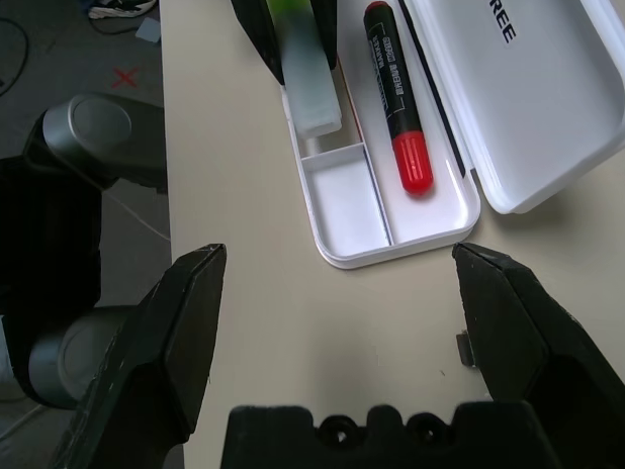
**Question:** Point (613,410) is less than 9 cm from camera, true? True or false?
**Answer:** true

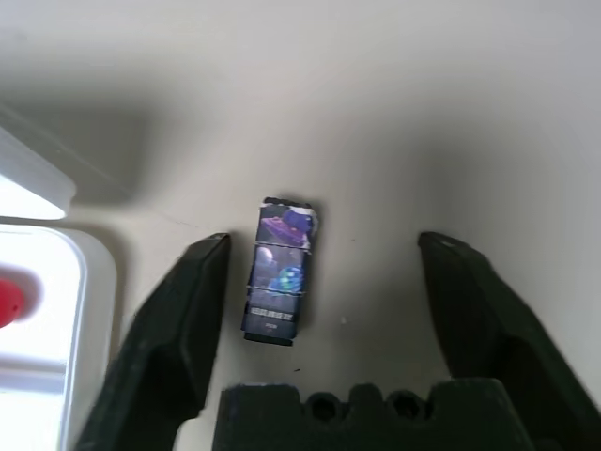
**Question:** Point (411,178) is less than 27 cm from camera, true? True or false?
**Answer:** true

